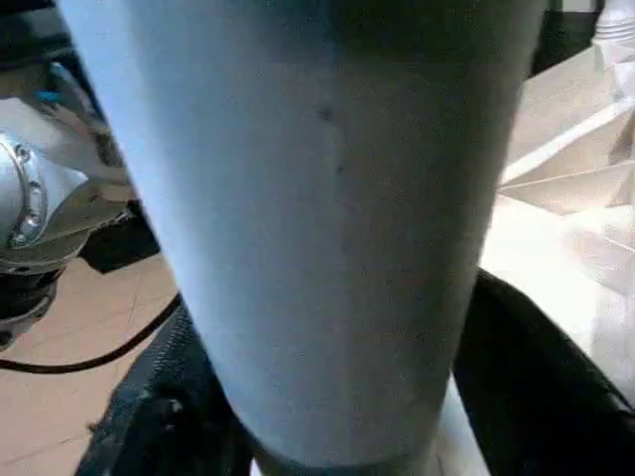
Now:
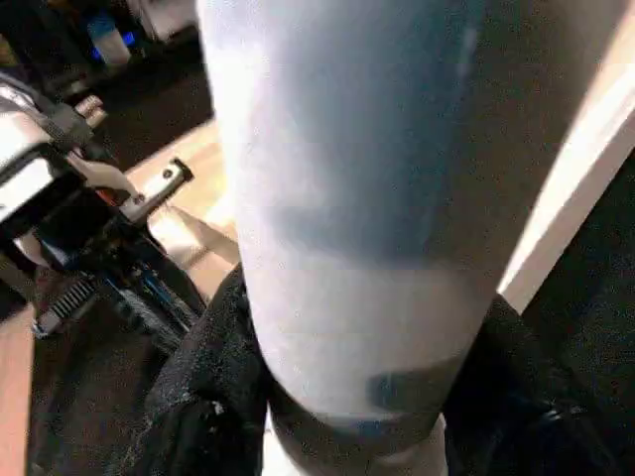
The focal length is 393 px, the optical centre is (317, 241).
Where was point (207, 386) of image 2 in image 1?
on the gripper
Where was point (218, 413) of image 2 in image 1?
on the gripper
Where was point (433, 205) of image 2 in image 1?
moved
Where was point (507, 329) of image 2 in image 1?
on the gripper
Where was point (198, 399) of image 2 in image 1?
on the gripper
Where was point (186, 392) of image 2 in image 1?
on the gripper
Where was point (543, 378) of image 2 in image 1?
on the gripper
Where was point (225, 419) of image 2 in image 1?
on the gripper
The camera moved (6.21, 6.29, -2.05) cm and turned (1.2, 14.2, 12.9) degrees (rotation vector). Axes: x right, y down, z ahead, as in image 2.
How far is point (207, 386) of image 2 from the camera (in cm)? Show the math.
In image 1: it moves with the camera, so can't triangulate
Depth ≈ 6.6 cm
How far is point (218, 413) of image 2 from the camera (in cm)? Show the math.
In image 1: it moves with the camera, so can't triangulate
Depth ≈ 6.4 cm
